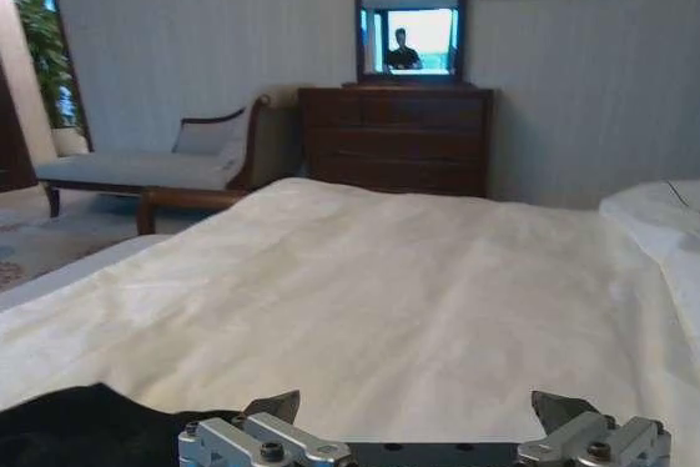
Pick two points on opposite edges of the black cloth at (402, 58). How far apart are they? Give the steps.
Physical size ≈ 20.3 cm
Edge pixels: (387, 58), (418, 58)
Apparent size = 418 − 387 = 31 px
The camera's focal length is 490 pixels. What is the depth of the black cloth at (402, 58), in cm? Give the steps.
Distance = focal length × physical size ÷ apparent size = 490 × 20.3 ÷ 31 = 320.9 cm
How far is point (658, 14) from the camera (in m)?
2.725
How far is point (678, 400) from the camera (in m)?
0.549
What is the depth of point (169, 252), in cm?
100.9
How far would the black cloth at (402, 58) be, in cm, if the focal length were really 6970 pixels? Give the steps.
Distance = focal length × physical size ÷ apparent size = 6970 × 20.3 ÷ 31 = 4564.2 cm
